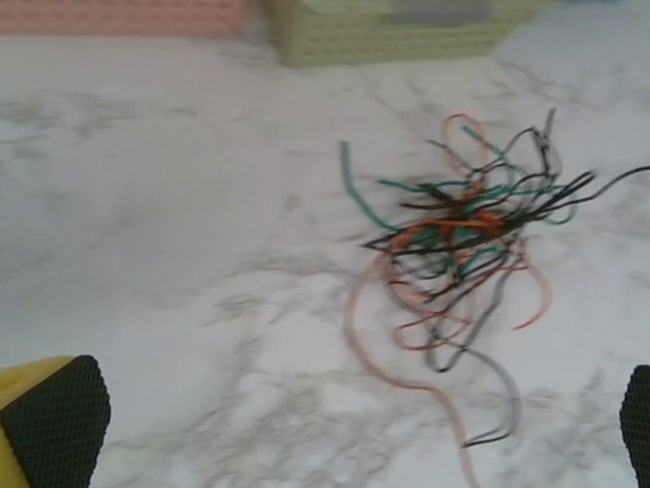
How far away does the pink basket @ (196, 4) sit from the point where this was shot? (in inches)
14.1 inches.
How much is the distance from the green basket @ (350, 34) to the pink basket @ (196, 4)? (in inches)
4.2 inches.
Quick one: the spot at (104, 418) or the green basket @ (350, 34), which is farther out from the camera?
The green basket @ (350, 34).
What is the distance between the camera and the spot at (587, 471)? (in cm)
37.6 centimetres.
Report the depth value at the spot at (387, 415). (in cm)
35.2 centimetres.
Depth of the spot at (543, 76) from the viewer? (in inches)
19.1 inches.
